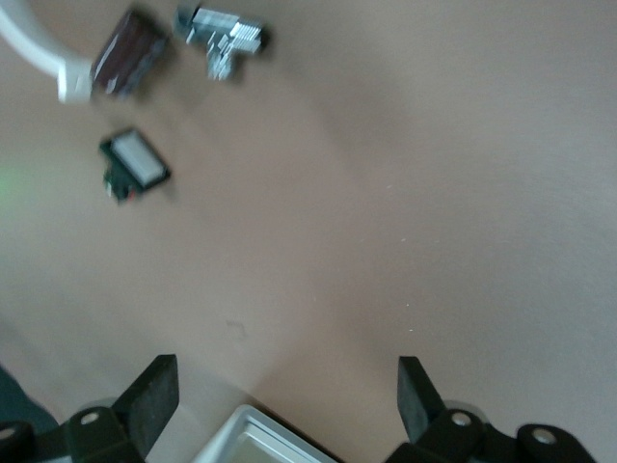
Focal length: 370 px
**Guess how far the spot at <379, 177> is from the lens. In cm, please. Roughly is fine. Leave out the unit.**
26

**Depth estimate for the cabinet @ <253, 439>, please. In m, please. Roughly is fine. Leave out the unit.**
0.41

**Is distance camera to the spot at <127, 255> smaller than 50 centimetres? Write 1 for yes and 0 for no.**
1

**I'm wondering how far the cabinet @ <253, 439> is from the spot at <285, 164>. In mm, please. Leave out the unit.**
309

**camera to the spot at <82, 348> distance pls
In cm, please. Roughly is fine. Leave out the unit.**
49

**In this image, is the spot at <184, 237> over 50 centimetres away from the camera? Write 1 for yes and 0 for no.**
0

